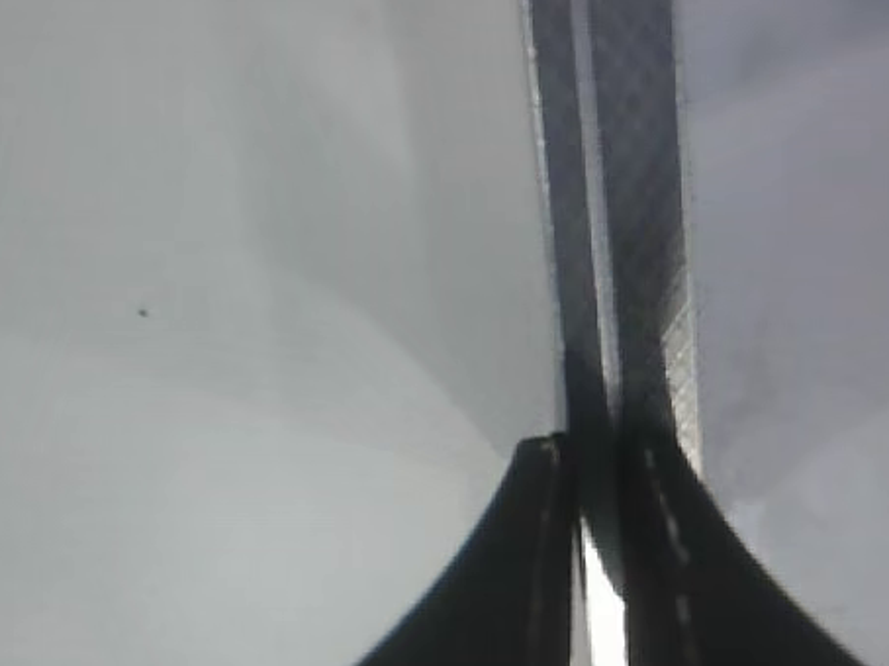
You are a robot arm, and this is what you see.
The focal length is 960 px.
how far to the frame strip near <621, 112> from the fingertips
54 mm

